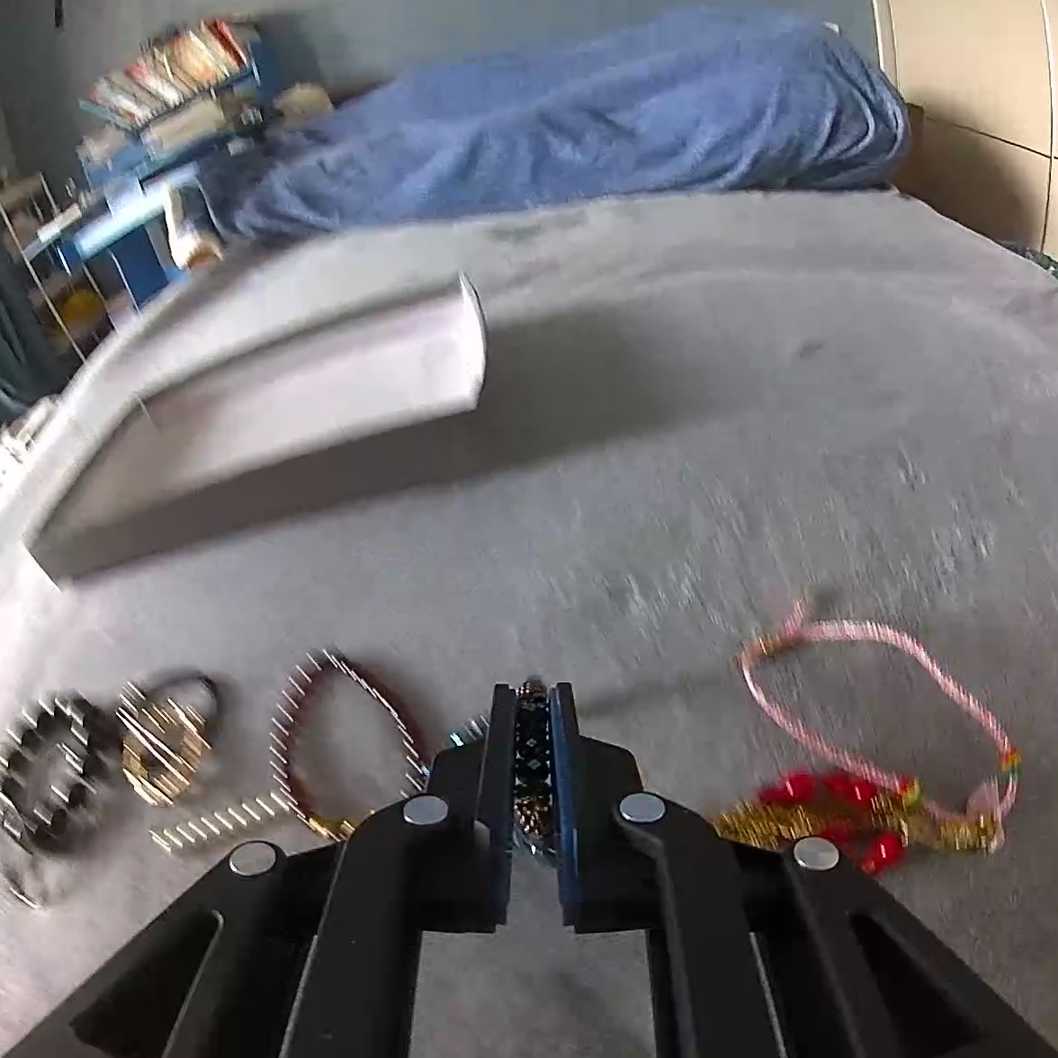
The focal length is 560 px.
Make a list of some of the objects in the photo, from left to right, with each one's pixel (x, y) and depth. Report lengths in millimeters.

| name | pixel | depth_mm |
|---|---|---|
| gold hair tie | [165, 736] | 172 |
| white box | [361, 404] | 316 |
| red and gold bracelet | [863, 804] | 116 |

